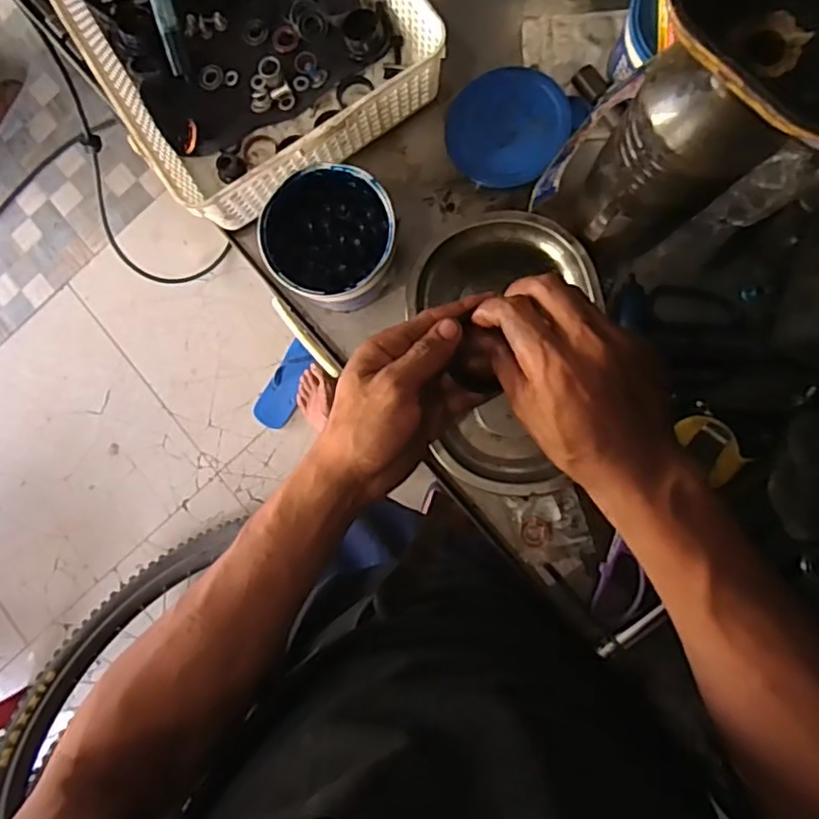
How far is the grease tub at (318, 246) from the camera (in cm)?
51.2
